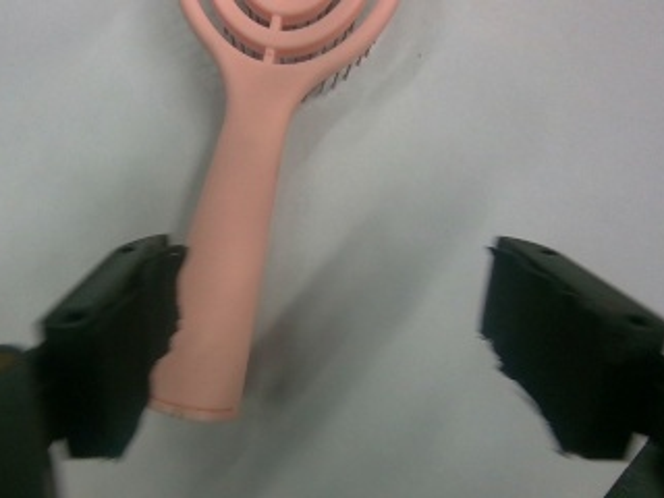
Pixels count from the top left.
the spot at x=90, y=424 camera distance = 2.6 in
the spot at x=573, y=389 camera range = 3.0 in
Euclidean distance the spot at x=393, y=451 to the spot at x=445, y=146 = 4.3 in
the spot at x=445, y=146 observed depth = 6.6 in
